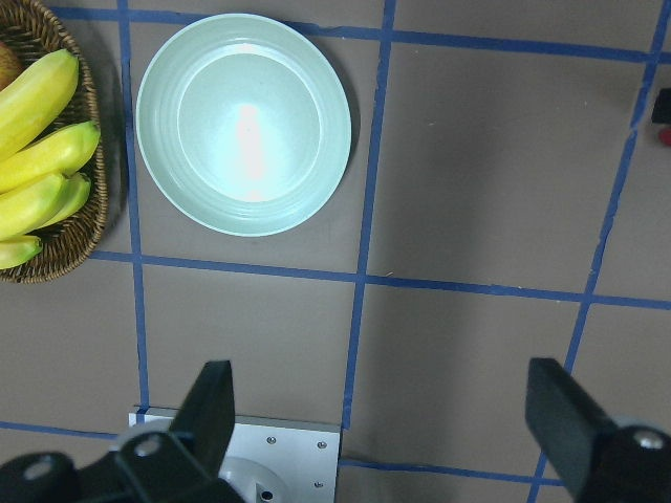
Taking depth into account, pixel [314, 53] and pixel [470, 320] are 0.307 m apart.
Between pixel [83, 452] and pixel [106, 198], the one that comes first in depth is pixel [106, 198].
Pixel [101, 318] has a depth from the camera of 0.538 m.
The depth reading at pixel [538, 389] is 0.137 m.
